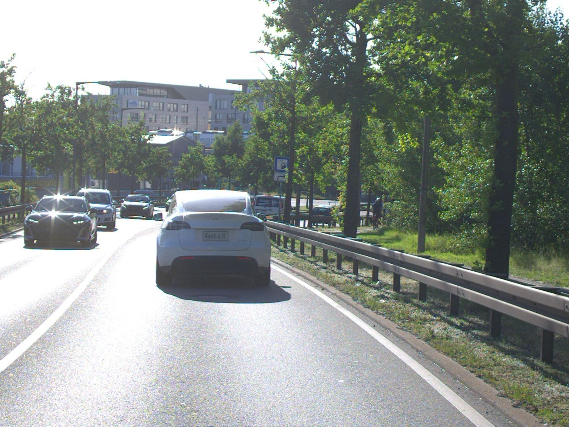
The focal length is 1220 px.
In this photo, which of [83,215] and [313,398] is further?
[83,215]

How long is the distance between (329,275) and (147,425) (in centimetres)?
1423

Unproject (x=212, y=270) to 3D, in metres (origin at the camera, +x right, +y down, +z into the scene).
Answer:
(-1.14, 0.89, 19.18)

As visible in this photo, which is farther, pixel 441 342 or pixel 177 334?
pixel 177 334

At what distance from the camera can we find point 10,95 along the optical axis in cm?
4887

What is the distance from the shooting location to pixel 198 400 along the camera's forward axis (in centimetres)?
908

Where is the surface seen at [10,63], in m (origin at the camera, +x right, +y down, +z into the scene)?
(-11.40, -6.20, 50.59)

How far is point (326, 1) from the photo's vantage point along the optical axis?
26.0m

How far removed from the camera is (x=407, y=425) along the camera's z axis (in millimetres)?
8150

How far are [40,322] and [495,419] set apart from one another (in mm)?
7295

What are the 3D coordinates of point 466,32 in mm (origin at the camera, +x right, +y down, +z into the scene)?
(2246, -2212, 15056)

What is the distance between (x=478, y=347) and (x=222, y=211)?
8.41m

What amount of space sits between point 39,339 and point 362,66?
48.3 feet

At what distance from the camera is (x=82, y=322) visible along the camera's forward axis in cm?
1438

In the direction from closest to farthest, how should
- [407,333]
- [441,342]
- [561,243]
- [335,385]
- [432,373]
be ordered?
[335,385] < [432,373] < [441,342] < [407,333] < [561,243]

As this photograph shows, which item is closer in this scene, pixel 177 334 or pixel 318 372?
pixel 318 372

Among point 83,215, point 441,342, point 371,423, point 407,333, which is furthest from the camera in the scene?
point 83,215

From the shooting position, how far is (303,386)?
9726 millimetres

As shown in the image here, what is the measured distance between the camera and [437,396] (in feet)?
30.2

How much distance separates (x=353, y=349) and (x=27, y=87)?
41.0m

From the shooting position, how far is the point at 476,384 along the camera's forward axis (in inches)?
383

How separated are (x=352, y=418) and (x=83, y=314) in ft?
24.6

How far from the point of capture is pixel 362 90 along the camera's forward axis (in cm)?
2609
